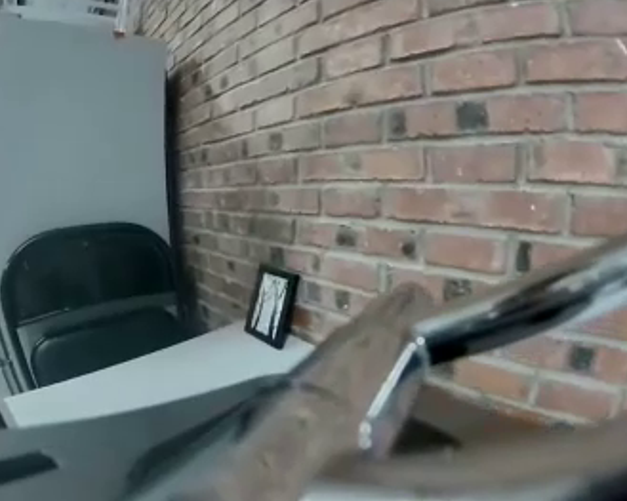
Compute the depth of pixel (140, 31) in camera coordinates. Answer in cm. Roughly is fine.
99 centimeters

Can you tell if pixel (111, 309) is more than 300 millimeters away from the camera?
Yep

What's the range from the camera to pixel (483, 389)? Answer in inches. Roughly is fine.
14 inches

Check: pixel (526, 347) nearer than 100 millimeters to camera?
Nope

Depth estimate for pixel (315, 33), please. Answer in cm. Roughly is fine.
43 centimeters

